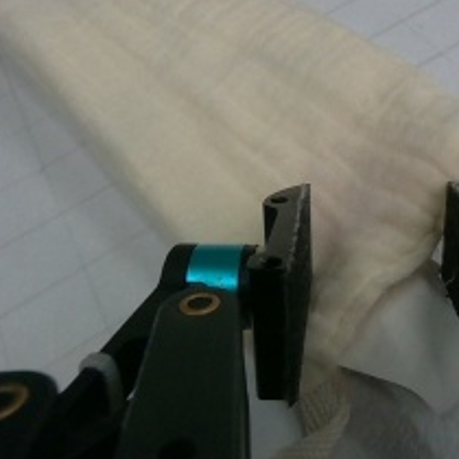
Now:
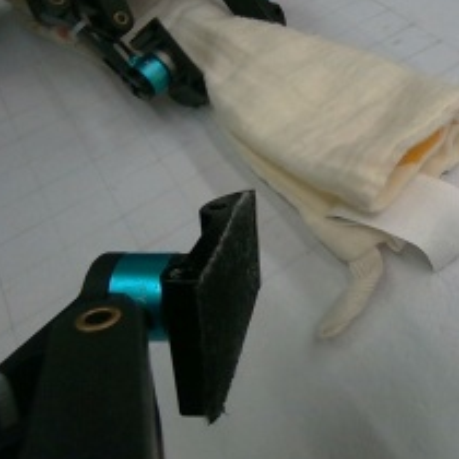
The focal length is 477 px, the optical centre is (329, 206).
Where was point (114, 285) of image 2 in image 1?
on the gripper
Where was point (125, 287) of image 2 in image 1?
on the gripper
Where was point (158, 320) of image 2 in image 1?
on the gripper
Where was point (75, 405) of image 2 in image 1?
on the gripper
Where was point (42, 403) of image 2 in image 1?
on the gripper
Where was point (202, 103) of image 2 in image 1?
moved
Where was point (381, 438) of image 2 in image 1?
out of view
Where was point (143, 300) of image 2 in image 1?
on the gripper
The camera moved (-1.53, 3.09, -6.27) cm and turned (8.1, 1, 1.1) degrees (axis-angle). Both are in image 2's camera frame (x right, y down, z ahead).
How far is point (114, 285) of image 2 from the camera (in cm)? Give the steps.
In image 1: it moves with the camera, so can't triangulate
Depth ~ 7.6 cm
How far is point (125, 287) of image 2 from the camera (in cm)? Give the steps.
In image 1: it moves with the camera, so can't triangulate
Depth ~ 7.6 cm
